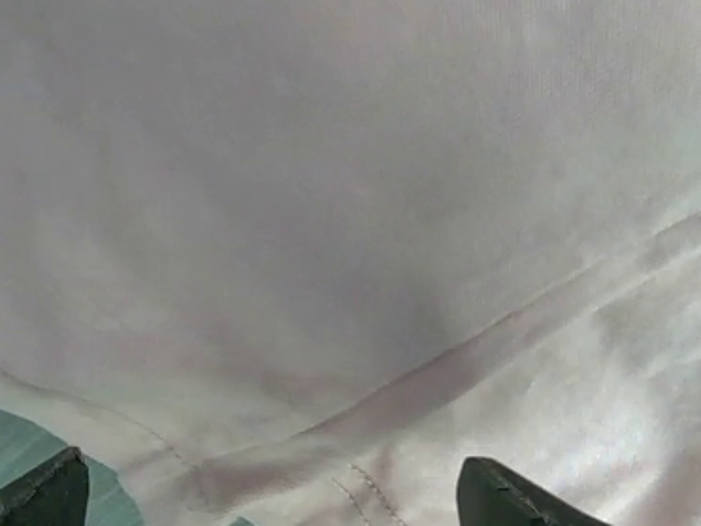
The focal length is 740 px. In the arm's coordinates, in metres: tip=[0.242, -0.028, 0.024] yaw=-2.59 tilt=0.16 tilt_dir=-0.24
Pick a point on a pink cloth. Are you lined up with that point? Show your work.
Pink cloth: pixel (296, 212)
Where the gripper would land: (285, 421)
Offset right in the picture ≈ 0.002 m
Offset up in the picture ≈ 0.051 m
Picture right, in the arm's axes = (cos(yaw), sin(yaw)) = (cos(-2.59), sin(-2.59)) = (-0.852, -0.524)
Picture up, in the arm's axes = (-sin(yaw), cos(yaw)) = (0.524, -0.852)
Move = offset right × picture right + offset up × picture up = 0.002 × (-0.852, -0.524) + 0.051 × (0.524, -0.852) = (0.025, -0.044) m
Goal = tip + move = (0.242, -0.028) + (0.025, -0.044) = (0.267, -0.072) m
Distance to move = √(0.025² + (-0.044)²) = 0.051 m
Lined up (within 0.02 m)? 0.051 ≥ 0.02, so no
